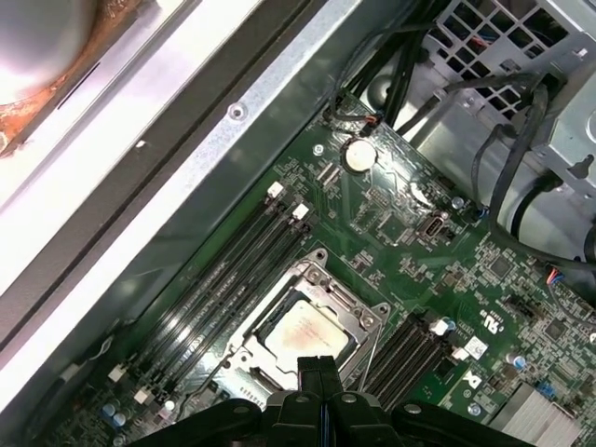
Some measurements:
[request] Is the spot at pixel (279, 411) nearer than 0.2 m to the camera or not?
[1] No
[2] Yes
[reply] 2
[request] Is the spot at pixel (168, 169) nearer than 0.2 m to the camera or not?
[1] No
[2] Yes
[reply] 2
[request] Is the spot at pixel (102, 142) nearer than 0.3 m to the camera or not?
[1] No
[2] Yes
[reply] 2
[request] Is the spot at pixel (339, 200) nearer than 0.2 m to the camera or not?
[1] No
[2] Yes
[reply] 1
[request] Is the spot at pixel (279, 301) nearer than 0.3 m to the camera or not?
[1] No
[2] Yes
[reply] 2
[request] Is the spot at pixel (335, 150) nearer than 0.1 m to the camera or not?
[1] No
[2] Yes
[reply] 1
